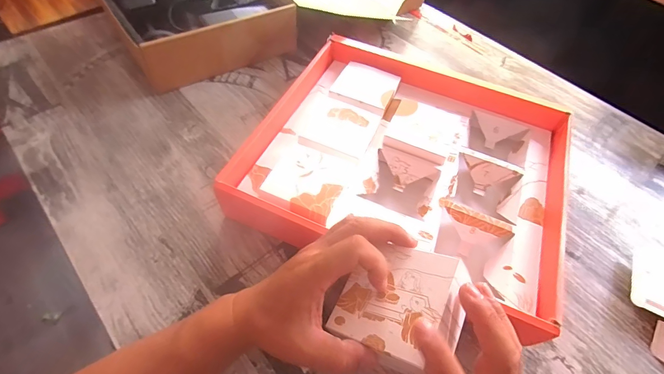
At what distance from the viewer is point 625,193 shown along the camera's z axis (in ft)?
1.694

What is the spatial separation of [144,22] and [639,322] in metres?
0.837

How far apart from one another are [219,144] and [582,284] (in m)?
0.502

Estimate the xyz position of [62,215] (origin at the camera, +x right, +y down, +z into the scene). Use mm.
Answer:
(-329, 35, 443)

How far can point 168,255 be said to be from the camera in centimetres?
41.7

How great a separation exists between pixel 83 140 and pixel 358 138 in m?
0.389

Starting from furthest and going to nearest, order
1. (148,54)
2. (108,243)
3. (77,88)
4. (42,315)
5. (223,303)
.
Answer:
(42,315) > (77,88) > (148,54) > (108,243) > (223,303)

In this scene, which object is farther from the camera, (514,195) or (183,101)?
(183,101)

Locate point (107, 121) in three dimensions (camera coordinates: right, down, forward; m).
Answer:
(-0.332, -0.097, 0.535)

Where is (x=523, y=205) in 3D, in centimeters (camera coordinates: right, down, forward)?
(23.5, 2.2, 44.4)

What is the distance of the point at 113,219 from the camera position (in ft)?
1.442

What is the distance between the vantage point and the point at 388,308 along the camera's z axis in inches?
10.87

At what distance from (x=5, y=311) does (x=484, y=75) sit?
4.742 feet

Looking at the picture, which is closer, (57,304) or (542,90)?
(542,90)

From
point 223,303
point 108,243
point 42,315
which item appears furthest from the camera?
point 42,315

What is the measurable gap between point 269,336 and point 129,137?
1.268 feet

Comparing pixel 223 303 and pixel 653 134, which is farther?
pixel 653 134

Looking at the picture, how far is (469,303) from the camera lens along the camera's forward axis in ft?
0.825

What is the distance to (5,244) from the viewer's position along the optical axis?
1.192m

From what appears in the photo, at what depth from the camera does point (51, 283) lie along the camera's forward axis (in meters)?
1.116

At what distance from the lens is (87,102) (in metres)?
0.559

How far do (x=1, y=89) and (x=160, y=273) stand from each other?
0.438 m

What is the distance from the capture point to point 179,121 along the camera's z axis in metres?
0.545
